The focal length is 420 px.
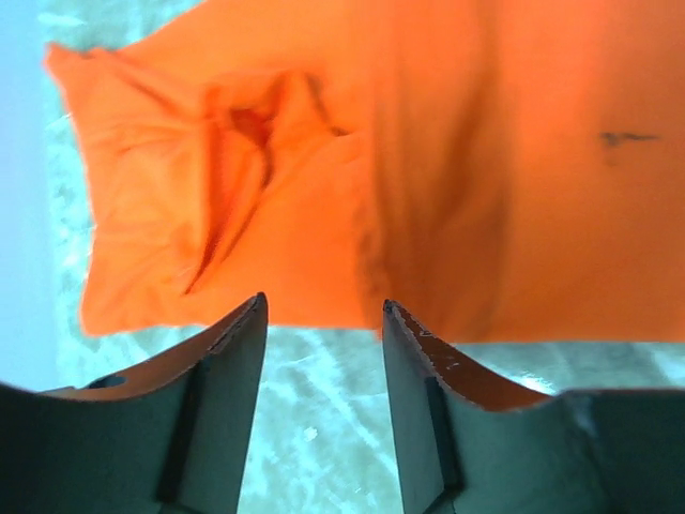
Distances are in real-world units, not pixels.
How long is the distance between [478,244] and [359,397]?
0.105 m

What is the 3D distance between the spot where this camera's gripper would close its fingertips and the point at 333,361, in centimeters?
9.0

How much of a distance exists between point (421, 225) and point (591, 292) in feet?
0.234

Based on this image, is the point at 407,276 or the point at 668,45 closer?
the point at 668,45

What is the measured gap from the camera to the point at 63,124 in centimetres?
34.9

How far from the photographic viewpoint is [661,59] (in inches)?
5.43

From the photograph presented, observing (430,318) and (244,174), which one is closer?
(430,318)

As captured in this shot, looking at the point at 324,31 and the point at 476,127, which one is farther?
the point at 324,31

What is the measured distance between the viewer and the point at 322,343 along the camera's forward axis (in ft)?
0.765

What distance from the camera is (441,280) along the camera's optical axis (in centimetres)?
18.3

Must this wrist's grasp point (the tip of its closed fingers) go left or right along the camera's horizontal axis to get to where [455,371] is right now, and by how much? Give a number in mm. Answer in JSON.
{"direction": "right", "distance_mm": 30}

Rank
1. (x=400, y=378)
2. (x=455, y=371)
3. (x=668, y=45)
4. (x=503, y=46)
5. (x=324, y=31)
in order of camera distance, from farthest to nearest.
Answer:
(x=324, y=31)
(x=503, y=46)
(x=668, y=45)
(x=400, y=378)
(x=455, y=371)

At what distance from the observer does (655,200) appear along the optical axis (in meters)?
0.142

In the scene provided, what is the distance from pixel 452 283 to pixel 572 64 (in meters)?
0.094

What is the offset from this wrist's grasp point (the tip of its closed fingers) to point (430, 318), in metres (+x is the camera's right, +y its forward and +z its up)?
(0.046, 0.037, -0.008)

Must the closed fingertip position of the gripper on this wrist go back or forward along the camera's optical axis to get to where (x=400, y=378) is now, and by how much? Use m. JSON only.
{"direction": "back", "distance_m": 0.041}

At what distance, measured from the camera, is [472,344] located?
0.191 meters

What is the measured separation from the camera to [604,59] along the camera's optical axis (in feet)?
0.477

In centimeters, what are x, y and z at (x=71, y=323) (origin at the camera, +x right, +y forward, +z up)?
(-24.0, 37.0, -5.7)

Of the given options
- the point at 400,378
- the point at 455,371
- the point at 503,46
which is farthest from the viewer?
the point at 503,46

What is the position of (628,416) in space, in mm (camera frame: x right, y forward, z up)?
(22, 32, -12)

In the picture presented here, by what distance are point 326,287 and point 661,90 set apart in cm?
15.8

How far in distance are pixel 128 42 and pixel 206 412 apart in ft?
1.024

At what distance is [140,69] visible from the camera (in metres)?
0.276

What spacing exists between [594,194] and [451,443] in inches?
5.10

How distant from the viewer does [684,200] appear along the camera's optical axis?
0.138 metres

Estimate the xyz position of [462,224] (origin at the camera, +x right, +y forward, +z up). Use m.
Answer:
(0.052, 0.179, 0.015)
